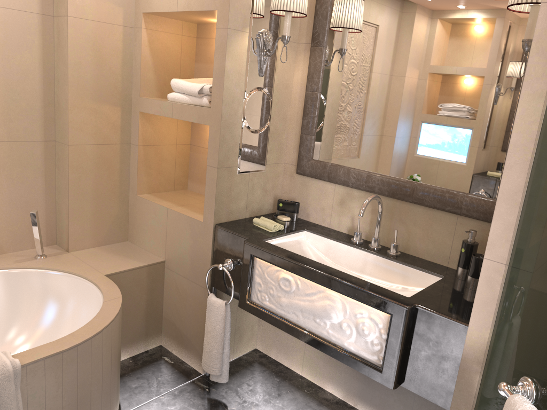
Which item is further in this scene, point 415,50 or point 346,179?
point 346,179

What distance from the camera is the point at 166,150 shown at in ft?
9.40

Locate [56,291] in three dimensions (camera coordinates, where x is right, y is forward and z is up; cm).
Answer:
(-110, 241, -44)

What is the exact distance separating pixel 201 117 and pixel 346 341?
124cm

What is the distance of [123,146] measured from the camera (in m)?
2.73

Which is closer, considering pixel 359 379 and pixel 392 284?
pixel 392 284

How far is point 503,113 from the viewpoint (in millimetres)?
1848

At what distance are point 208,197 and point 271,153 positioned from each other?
441mm

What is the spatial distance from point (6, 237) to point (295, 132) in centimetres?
164

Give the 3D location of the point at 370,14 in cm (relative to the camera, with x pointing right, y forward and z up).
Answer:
(45, 217, 88)

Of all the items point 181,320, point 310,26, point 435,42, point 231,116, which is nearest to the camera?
point 435,42

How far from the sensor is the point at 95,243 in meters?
2.75

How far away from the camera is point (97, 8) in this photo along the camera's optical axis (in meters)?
2.43

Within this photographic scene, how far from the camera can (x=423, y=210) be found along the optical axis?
2.14 metres

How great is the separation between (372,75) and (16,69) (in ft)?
5.72

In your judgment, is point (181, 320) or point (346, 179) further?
point (181, 320)

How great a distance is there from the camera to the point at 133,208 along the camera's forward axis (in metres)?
2.83

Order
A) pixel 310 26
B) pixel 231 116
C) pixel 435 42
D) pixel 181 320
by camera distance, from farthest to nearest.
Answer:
pixel 181 320
pixel 310 26
pixel 231 116
pixel 435 42

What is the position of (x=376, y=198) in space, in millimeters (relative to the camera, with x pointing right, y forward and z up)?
(460, 2118, 30)

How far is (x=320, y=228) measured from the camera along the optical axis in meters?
2.47

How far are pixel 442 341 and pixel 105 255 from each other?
1832 millimetres

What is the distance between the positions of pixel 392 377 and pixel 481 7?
4.78 feet

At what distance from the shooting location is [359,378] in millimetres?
2383
